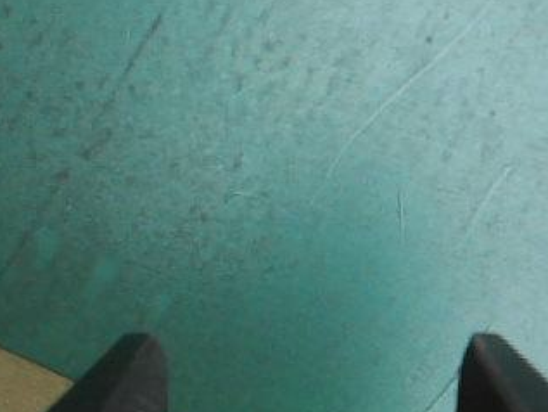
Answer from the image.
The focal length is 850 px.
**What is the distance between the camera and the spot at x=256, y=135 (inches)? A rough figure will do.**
Depth: 11 inches.

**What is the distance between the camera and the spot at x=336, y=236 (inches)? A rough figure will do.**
Depth: 11 inches.

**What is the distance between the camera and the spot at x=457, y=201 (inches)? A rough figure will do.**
Depth: 11 inches.

